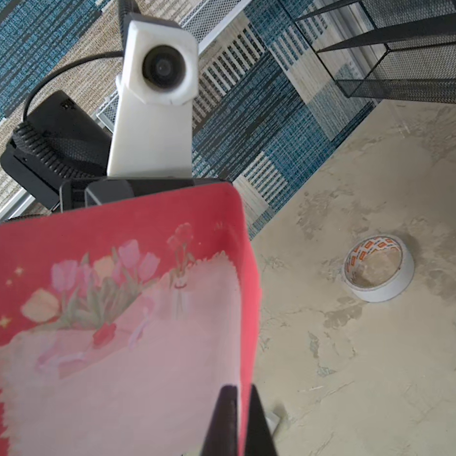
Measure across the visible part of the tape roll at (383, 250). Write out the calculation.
Actual size ≈ 9.3 cm
Edge pixels: (361, 240), (395, 296)
Size in the image = √((395 − 361)² + (296 − 240)²) = 66 px
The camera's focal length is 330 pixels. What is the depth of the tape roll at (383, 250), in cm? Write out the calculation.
Depth = focal length × actual size / size in the image = 330 × 9.3 / 66 = 46.5 cm
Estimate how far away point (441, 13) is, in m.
0.531
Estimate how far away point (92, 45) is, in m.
0.609
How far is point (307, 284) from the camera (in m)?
0.538
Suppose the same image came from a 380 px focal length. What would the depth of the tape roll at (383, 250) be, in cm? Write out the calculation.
Depth = focal length × actual size / size in the image = 380 × 9.3 / 66 = 53.5 cm
